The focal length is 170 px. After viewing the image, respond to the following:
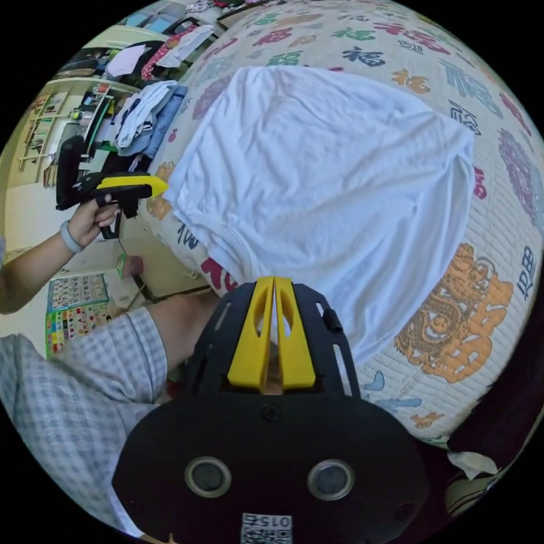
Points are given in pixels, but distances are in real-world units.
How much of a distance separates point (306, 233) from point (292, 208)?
0.037 meters

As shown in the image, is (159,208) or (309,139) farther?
(159,208)

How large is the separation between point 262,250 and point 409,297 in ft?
0.635

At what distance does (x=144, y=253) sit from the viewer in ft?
4.840

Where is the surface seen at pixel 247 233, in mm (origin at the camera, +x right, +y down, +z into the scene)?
(-36, -56, 243)

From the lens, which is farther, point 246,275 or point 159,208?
point 159,208

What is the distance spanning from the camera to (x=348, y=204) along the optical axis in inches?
6.91

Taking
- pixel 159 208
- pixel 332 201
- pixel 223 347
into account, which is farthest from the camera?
pixel 159 208

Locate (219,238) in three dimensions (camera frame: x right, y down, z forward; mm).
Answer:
(-87, -56, 271)

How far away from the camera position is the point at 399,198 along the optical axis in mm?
147

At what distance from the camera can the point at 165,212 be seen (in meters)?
0.365

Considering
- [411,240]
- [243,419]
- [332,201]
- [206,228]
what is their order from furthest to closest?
[206,228]
[332,201]
[411,240]
[243,419]

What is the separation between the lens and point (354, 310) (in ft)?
0.599

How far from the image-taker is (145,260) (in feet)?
4.846

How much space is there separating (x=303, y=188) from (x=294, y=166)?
0.117 feet

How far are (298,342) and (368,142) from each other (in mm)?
232

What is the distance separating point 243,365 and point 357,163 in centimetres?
22.6

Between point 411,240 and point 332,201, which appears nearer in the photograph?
point 411,240

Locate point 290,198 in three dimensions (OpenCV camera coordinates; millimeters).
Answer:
(23, -94, 206)

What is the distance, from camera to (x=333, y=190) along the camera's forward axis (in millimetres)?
182

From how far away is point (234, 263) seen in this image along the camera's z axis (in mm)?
261

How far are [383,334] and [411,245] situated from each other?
0.107 meters

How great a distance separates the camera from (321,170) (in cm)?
18.4
